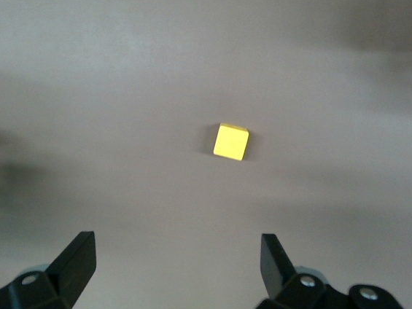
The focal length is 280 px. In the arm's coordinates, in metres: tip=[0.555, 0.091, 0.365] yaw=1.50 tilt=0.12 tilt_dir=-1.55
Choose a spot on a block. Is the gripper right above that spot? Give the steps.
Block: pixel (231, 142)
Going straight down, the gripper lands at: (213, 149)
Gap right in the image ≈ 0.030 m
Gap up in the image ≈ 0.013 m
Image right, in the arm's axes = (cos(yaw), sin(yaw)) = (cos(1.50), sin(1.50)) = (0.071, 0.997)
Image up, in the arm's axes = (-sin(yaw), cos(yaw)) = (-0.997, 0.071)
Move = gap right × image right + gap up × image up = 0.030 × (0.071, 0.997) + 0.013 × (-0.997, 0.071) = (-0.011, 0.031) m
New position = tip + move = (0.555, 0.091) + (-0.011, 0.031) = (0.544, 0.122) m
Length of the move = √((-0.011)² + 0.031²) = 0.033 m
Lined up (within 0.02 m)? 0.033 ≥ 0.02, so no
